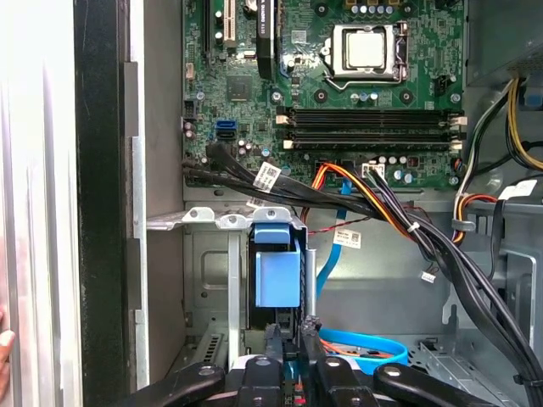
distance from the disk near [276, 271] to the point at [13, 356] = 32 cm
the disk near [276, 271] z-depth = 16 cm
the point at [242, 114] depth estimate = 29 cm
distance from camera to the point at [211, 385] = 9 cm
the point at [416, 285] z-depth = 32 cm
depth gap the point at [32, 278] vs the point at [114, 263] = 18 cm
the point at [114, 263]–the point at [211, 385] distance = 7 cm
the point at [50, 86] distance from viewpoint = 31 cm
